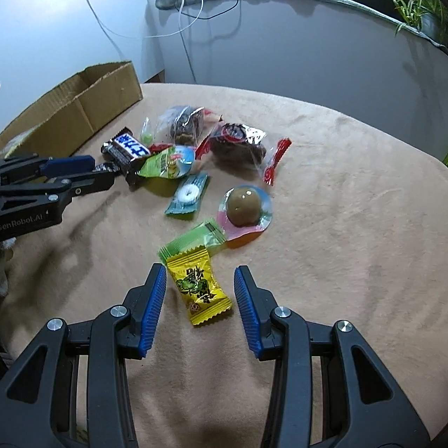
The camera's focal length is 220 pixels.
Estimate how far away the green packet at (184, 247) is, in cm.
15.9
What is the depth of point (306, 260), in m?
0.135
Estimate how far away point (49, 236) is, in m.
0.173
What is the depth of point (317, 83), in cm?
47.9
